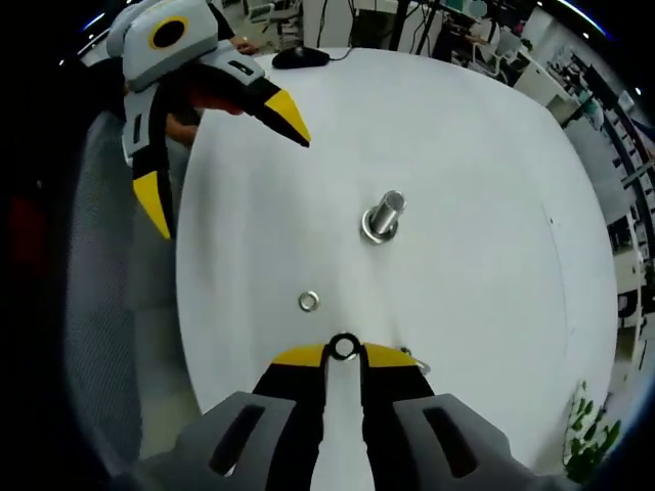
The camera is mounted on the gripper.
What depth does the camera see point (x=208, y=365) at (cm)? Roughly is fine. About 18 cm.
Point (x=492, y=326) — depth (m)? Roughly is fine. The camera is 0.20 m from point (x=492, y=326).
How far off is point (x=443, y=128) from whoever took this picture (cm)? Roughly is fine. Depth: 27 cm.
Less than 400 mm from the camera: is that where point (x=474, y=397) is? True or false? True
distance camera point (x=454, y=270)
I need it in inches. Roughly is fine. Roughly 8 in.
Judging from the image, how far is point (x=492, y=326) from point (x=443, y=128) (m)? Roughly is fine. They're about 0.29 m apart.
